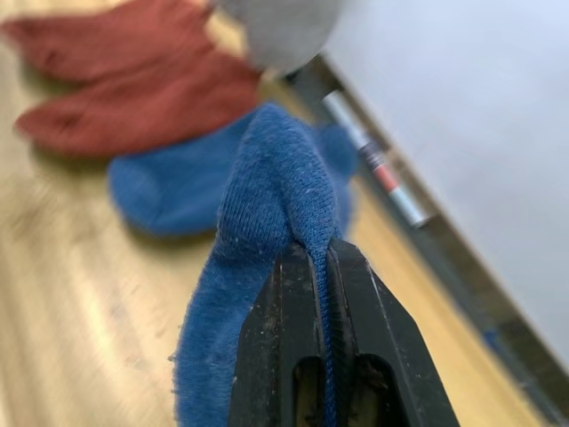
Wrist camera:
The z-distance from the camera to the point at (152,280) is 19 cm.
From where the picture was taken, the crumpled blue sock located at (267,231) is about 10 cm away.
The depth at the point at (431,215) is 107 cm.
The Euclidean distance from the point at (22,120) to the crumpled blue sock located at (267,231) measures 18 cm.
